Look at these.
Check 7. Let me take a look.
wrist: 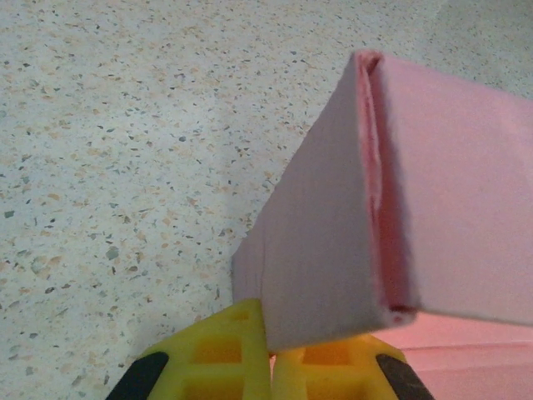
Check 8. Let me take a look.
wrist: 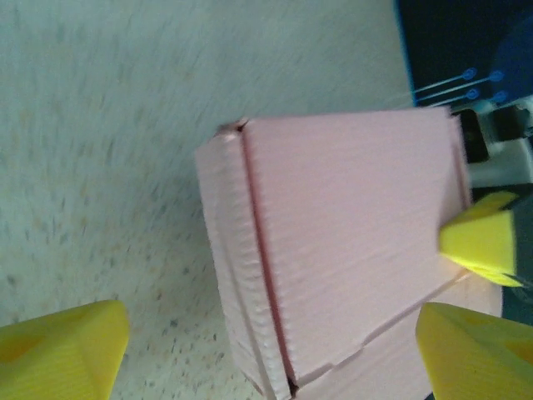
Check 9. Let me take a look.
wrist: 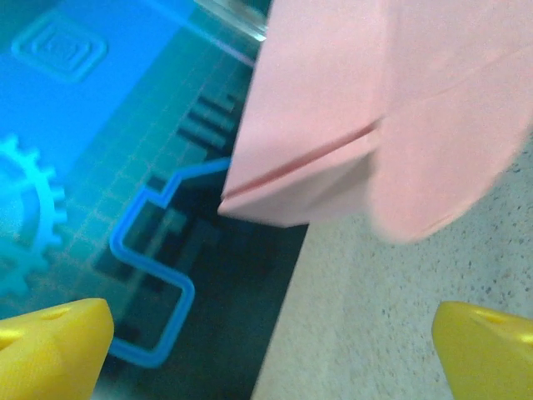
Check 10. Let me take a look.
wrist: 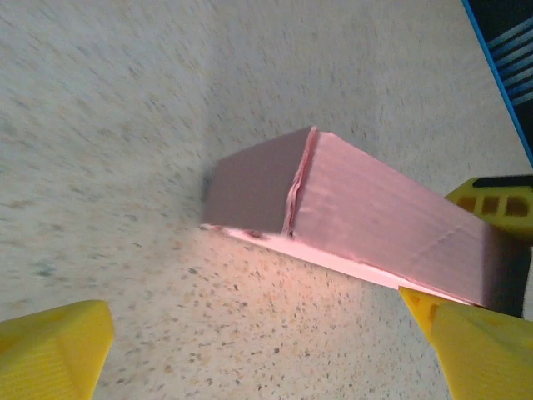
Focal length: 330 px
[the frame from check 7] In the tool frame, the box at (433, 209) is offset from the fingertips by 1 in to the right, 2 in up and 1 in back.
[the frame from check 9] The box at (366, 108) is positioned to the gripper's right.
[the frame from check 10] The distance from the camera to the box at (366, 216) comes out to 5 in.
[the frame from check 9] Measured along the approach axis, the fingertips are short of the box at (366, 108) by 1 in.
